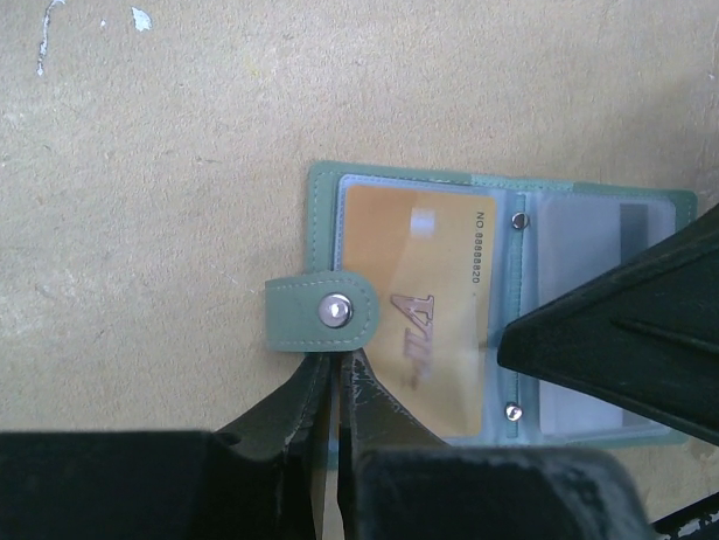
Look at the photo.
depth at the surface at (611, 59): 17.9 centimetres
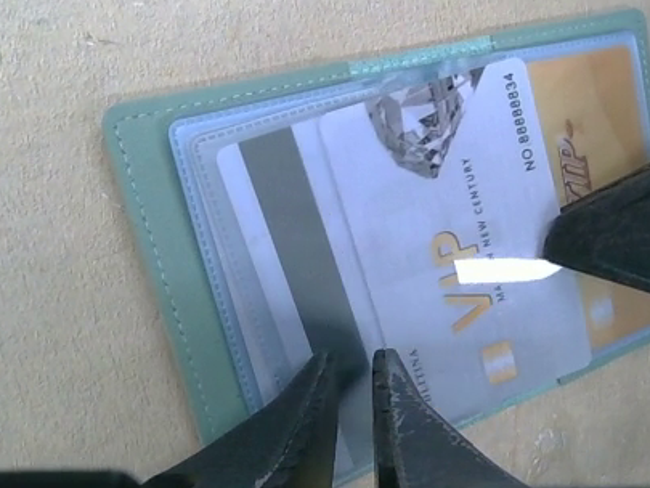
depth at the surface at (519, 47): 17.1 centimetres
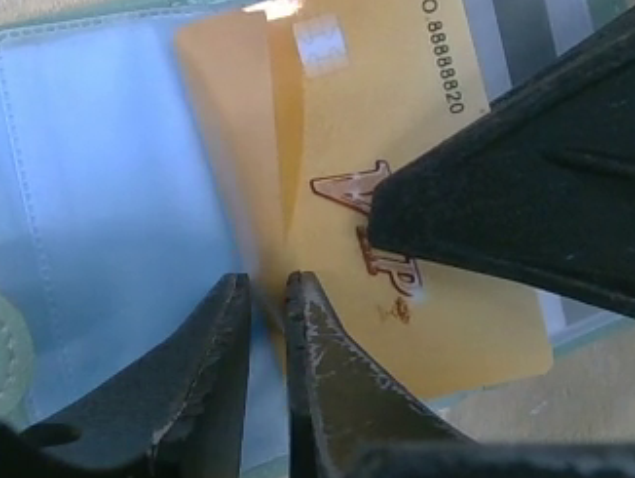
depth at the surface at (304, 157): 14.9 centimetres
